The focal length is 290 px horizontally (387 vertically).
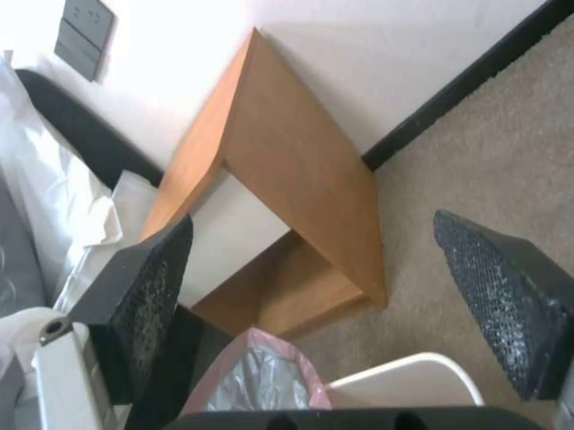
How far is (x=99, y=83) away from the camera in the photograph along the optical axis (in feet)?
2.49

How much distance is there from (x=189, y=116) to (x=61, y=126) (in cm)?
35.5

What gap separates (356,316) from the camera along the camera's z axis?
0.70 meters

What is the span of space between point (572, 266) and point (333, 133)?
0.49m

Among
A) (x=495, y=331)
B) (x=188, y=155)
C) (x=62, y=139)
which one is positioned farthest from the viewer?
(x=62, y=139)

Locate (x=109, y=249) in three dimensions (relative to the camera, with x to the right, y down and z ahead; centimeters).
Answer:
(-44.5, 6.7, 72.1)

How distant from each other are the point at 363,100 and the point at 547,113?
1.203 feet

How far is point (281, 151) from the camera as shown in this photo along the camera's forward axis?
0.55 meters

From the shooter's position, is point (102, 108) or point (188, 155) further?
point (102, 108)

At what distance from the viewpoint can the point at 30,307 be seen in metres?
0.67

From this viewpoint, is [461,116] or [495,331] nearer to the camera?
[495,331]

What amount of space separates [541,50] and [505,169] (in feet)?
0.72

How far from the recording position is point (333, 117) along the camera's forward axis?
77.4 centimetres

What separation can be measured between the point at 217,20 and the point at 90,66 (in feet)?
1.16

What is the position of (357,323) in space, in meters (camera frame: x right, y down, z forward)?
(0.168, 0.199, 0.694)

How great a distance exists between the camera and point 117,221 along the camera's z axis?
2.429ft

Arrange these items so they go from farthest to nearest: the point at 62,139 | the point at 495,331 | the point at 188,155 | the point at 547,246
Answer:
the point at 62,139 > the point at 188,155 > the point at 547,246 > the point at 495,331

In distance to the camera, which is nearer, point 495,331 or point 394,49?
point 495,331

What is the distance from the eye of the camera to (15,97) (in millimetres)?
709

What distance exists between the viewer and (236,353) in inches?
15.03

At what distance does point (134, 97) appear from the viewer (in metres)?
0.78

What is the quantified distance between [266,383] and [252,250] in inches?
9.39

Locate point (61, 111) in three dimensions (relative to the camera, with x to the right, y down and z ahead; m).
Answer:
(-0.618, -0.210, 0.788)
